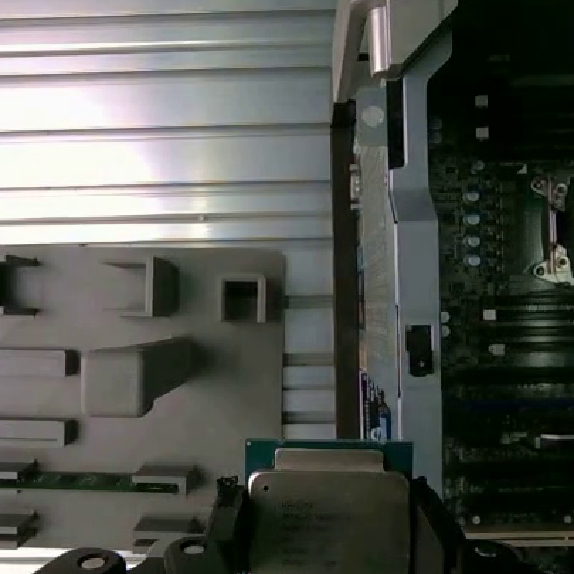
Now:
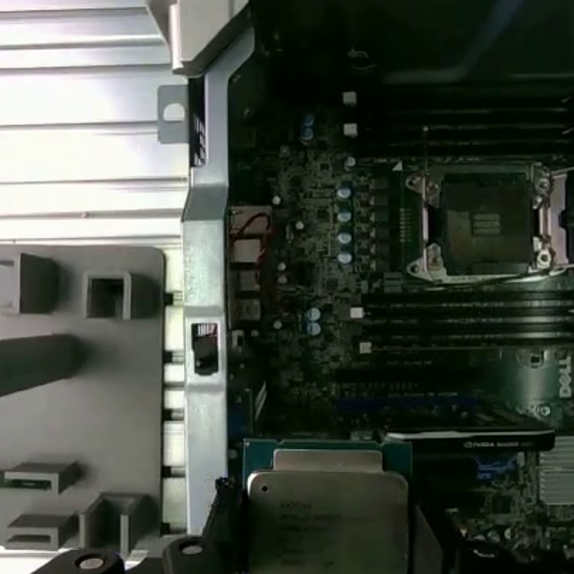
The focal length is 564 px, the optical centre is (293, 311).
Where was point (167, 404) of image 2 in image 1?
[287, 407]
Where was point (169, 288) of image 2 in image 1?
[287, 291]
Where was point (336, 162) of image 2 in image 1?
[462, 165]
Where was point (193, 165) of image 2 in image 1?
[390, 167]
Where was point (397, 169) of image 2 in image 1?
[522, 172]
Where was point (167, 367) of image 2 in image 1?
[288, 370]
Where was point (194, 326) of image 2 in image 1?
[409, 328]
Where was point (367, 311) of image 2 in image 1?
[498, 313]
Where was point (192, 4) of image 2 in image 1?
[400, 8]
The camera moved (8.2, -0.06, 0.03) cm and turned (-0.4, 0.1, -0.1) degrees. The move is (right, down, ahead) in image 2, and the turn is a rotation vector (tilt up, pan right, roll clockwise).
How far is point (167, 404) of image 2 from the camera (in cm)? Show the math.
In image 1: (287, 407)
Lens distortion: small
With the camera's turn undone = (287, 407) rotated by (0.4, -0.1, 0.1) degrees = (286, 403)
Shift in x = 286 - 167 = 119 px
Pixels from centre = 286 - 293 = -7 px
Depth = (focal length * move right - pixels from centre * move ahead) / shift = (564 * 8.2 - (-7) * 0.03) / 119 = (4624.8 - (-0.21)) / 119 = 4625.01 / 119 = 38.9 cm
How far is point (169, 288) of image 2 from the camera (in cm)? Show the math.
In image 1: (287, 291)
Lens distortion: small
With the camera's turn undone = (287, 291) rotated by (0.4, -0.1, 0.1) degrees = (286, 287)
Shift in x = 286 - 169 = 117 px
Pixels from centre = 286 - 293 = -7 px
Depth = (focal length * move right - pixels from centre * move ahead) / shift = (564 * 8.2 - (-7) * 0.03) / 117 = (4624.8 - (-0.21)) / 117 = 4625.01 / 117 = 39.5 cm
